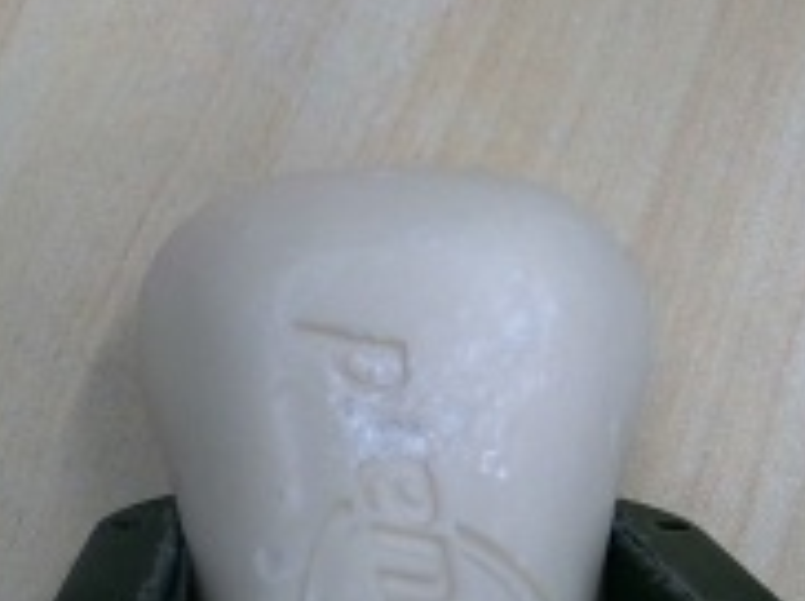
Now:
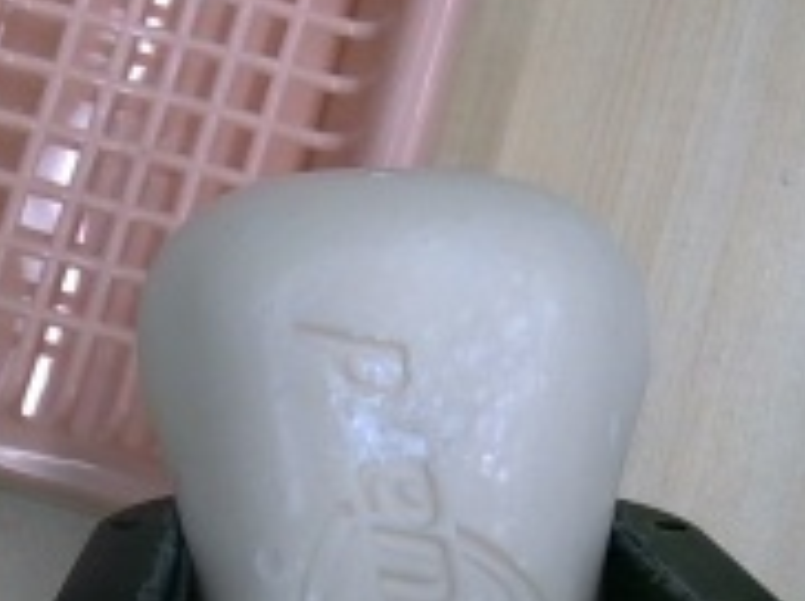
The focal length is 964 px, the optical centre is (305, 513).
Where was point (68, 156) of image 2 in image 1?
out of view
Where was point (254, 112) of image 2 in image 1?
out of view
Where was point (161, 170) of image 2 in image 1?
out of view
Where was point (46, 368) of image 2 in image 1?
out of view
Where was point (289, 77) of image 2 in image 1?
out of view
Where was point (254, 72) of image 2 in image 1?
out of view
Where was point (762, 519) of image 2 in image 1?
out of view
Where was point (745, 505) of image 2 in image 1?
out of view
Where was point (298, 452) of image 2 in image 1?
moved
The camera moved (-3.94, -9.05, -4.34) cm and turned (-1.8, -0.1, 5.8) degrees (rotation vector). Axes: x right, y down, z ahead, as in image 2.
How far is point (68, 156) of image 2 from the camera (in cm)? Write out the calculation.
In image 1: out of view, so can't triangulate
Depth by eye ≈ 15.6 cm
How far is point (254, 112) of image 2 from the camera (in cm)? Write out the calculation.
In image 1: out of view, so can't triangulate
Depth by eye ≈ 15.6 cm
